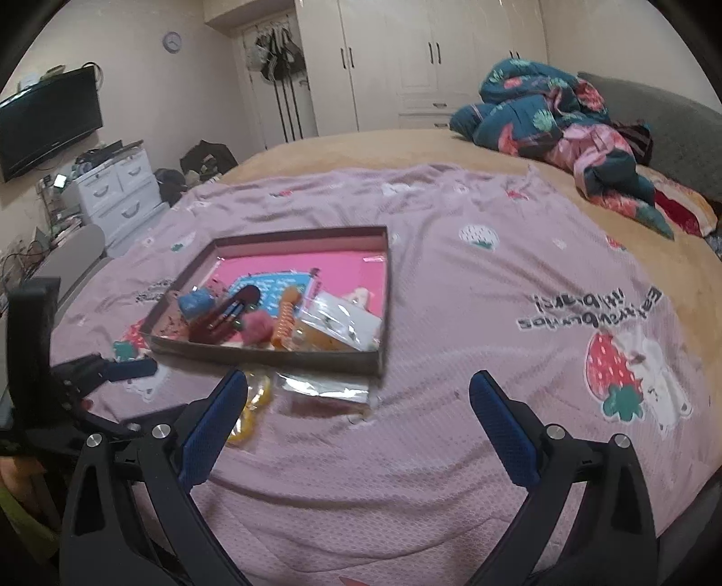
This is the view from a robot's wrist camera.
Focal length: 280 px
<question>The box near (271, 356) and the pink strawberry-print blanket near (451, 293): how much farther off is the second one in centimeters? No need to be exact.</question>
<answer>Approx. 7 centimetres</answer>
<question>What's the spatial distance between the pink strawberry-print blanket near (451, 293) and pixel (441, 385) in centimeters? No need to be exact.</question>
<answer>Approx. 12 centimetres</answer>
<question>Camera distance of pixel (441, 385) in centimeters? No need to be exact.</question>
<answer>Approx. 22 centimetres</answer>
<question>If you stretched a string from the box near (271, 356) straight to pixel (173, 287), how long would it be in centimeters? No need to be exact.</question>
<answer>Approx. 23 centimetres</answer>
<question>Which one is more in the foreground, pixel (173, 287) or pixel (579, 175)?</question>
<answer>Pixel (173, 287)</answer>
<question>Tell me the distance between the camera and pixel (173, 324). (Unit: centimeters) No need to be exact.</question>
<answer>Approx. 28 centimetres</answer>
<question>For this image, determine the depth of pixel (285, 216). (Unit: centimeters) No need to be exact.</question>
<answer>Approx. 52 centimetres</answer>
<question>Estimate the camera's range to pixel (288, 92). (Unit: centimeters) No need to be exact.</question>
<answer>Approx. 251 centimetres</answer>
